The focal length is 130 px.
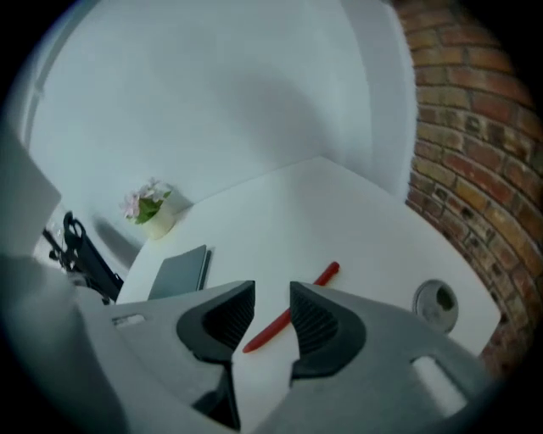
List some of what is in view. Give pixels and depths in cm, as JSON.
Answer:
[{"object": "red pen", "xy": [273, 329], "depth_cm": 10.5}]

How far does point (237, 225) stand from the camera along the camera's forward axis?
281 mm

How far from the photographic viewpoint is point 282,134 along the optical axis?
39.3 centimetres

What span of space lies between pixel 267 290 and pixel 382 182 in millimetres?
494

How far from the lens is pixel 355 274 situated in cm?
13.3

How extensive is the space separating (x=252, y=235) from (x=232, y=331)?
0.18 metres

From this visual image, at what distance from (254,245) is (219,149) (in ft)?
1.19

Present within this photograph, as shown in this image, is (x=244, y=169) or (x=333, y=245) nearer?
(x=333, y=245)

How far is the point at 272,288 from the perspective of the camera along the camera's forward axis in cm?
15.6

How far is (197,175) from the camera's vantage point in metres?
0.43

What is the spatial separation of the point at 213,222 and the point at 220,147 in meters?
0.26

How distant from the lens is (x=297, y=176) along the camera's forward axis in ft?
1.21

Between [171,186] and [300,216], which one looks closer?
[300,216]

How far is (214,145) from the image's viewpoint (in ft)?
1.26

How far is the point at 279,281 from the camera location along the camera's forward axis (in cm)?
16.0

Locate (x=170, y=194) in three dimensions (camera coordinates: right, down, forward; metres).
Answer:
(-0.431, -0.092, 0.453)

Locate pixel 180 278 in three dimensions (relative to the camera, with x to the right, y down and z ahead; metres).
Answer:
(-0.173, 0.117, 0.197)

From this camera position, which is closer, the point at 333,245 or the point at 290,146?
the point at 333,245
